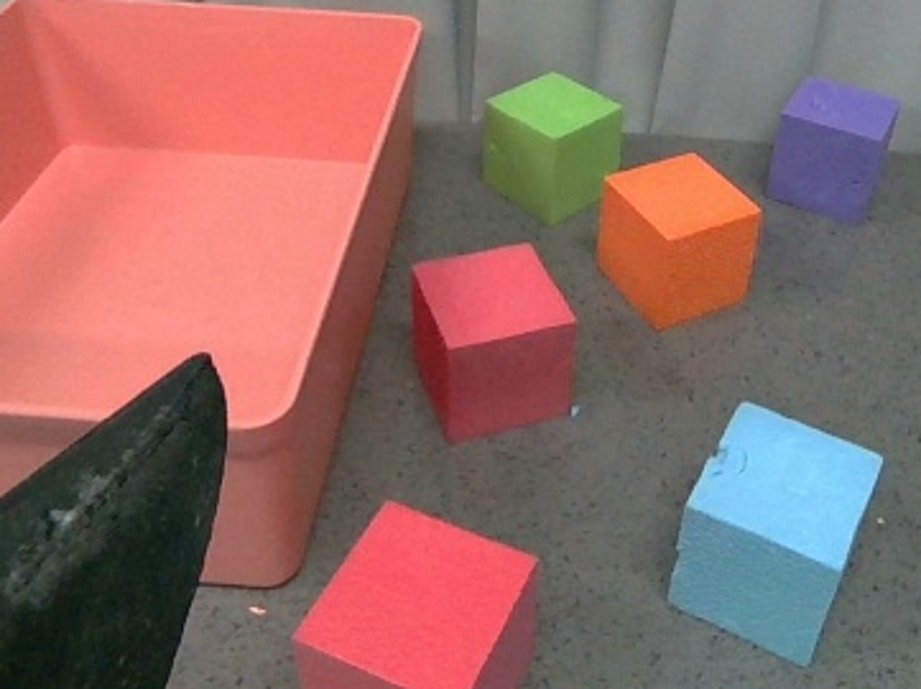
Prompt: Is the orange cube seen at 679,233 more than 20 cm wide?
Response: No

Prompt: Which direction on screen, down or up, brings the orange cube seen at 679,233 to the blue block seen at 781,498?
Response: Down

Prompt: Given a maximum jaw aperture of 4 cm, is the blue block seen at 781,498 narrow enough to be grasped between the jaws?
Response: No

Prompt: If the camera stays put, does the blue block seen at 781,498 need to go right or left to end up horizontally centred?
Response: Left

